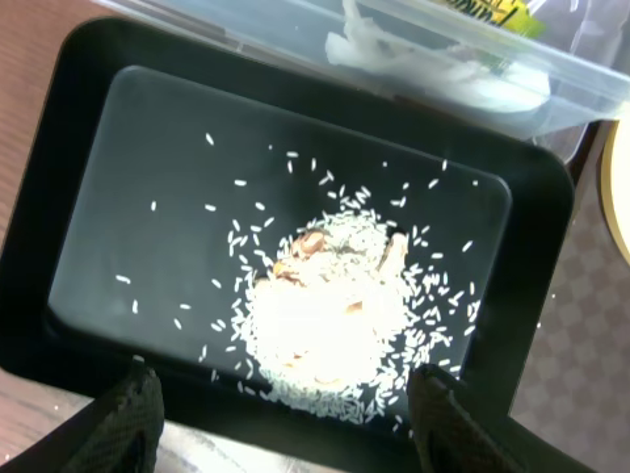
- Does the camera see point (171, 170) from a shorter distance than point (536, 90)? (yes/no)
= No.
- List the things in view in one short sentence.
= There is a black tray holding a pile of white grains and some brownish pieces, a clear container with whitish and yellow-green items inside, part of a pale round object, and two dark gripper fingers.
- I want to know how far the black tray seen at (30, 264) is from the camera. Answer in millimetres. Leave out the unit.
= 219
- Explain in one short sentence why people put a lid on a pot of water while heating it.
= A lid traps heat so the water boils faster.
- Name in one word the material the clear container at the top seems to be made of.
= Plastic
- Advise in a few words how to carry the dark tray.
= Keep it level to avoid spills.
